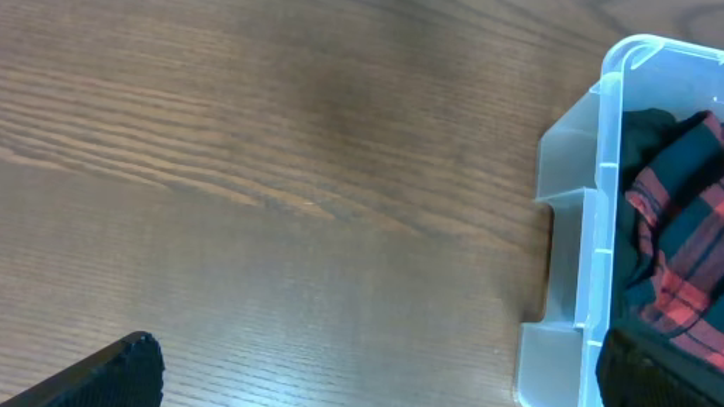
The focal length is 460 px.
What's the remaining forward stroke to the plaid garment seen at (721, 290)? A rough figure will do.
approximately 0.16 metres
What's the remaining forward stroke to the container seen at (681, 78)? A rough figure will do.
approximately 0.24 metres
Give the two-axis move, ignoring depth, that centers the gripper on the container seen at (681, 78). A rough figure will do.
0.21 metres right, 0.01 metres up
distance left right from fingers to the plaid garment seen at (721, 290)? A rough figure will do.
0.23 metres right
